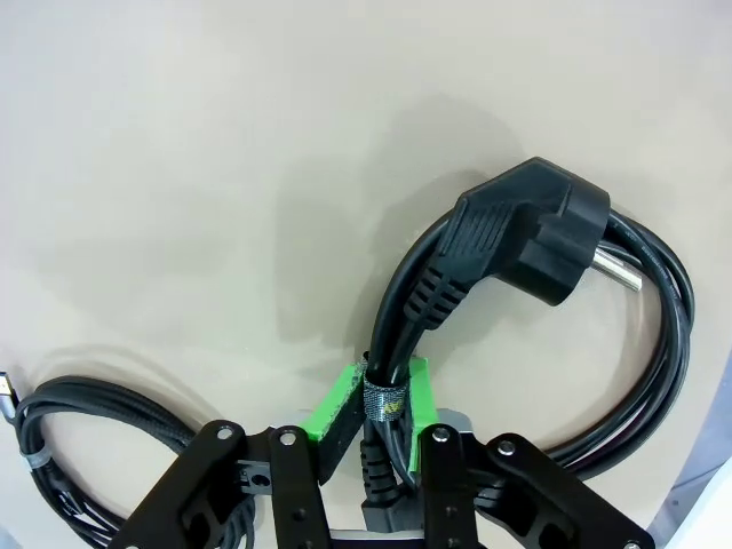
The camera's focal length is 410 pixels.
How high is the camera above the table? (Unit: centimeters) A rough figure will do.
About 13 cm
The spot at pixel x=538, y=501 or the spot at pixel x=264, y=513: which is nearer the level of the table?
The spot at pixel x=264, y=513
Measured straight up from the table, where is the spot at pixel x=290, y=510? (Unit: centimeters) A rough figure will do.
About 8 cm
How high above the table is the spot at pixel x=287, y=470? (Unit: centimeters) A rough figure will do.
About 6 cm
